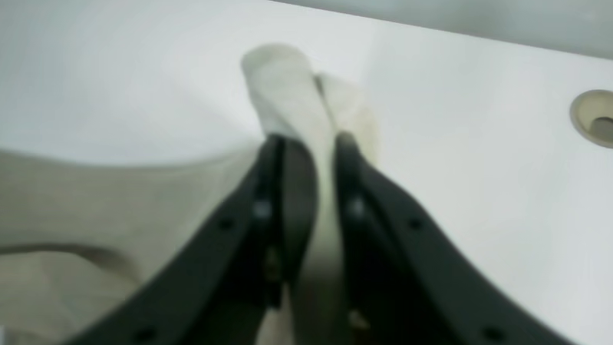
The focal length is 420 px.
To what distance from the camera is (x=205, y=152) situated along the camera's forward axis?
415 millimetres

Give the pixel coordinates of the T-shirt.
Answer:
(22, 214)

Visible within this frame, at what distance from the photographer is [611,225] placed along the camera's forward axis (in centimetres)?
36.2

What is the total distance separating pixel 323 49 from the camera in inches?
18.60

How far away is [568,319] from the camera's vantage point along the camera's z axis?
0.328m

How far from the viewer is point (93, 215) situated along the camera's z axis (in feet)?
1.181

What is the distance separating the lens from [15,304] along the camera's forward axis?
32.0 cm

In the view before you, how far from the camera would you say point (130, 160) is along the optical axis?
416 mm
